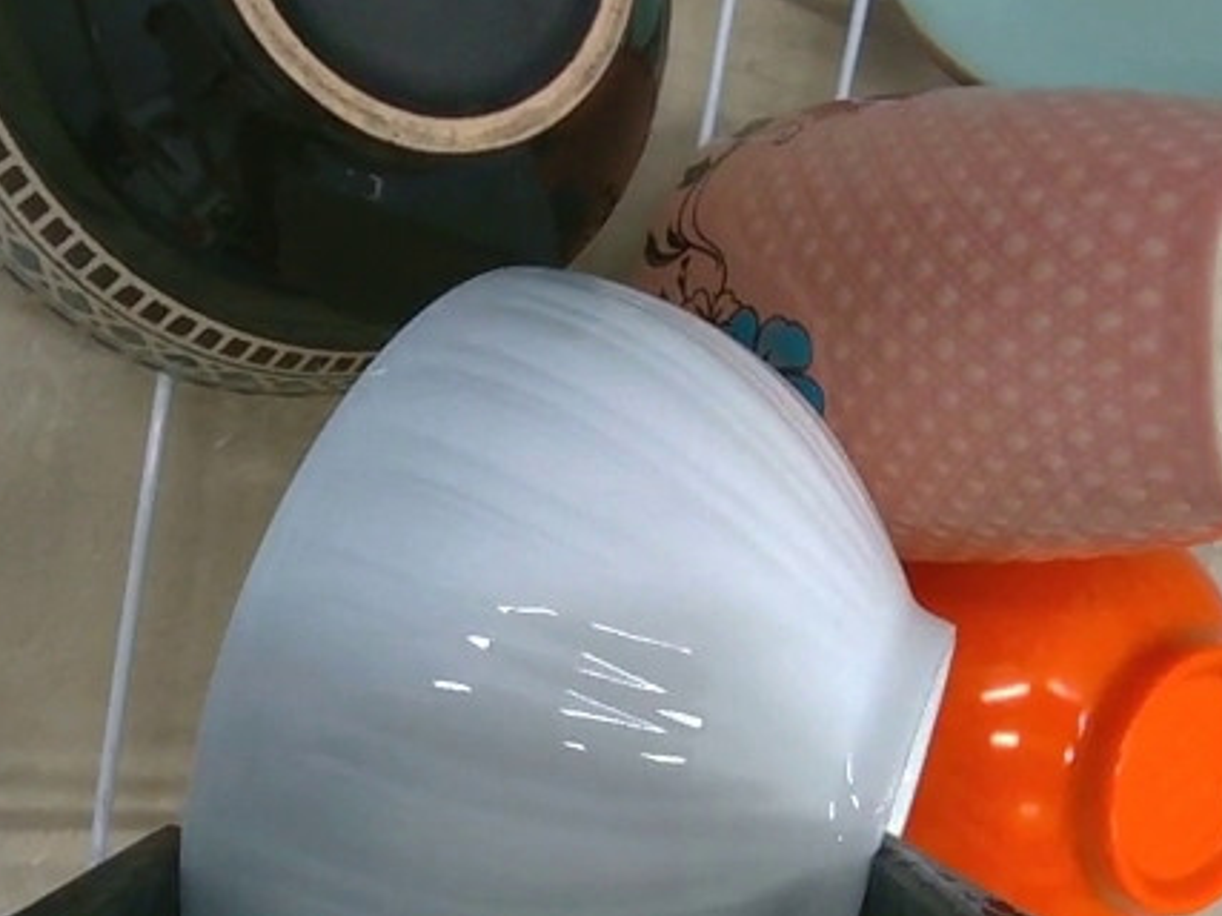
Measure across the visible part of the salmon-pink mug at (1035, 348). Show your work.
True size ≈ 6.3 cm
Endpoints: (1035, 93), (1035, 556)
Size in the image = 556 - 93 = 463 px
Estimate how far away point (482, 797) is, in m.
0.11
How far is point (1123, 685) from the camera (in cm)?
22.1
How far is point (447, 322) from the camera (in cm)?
12.9
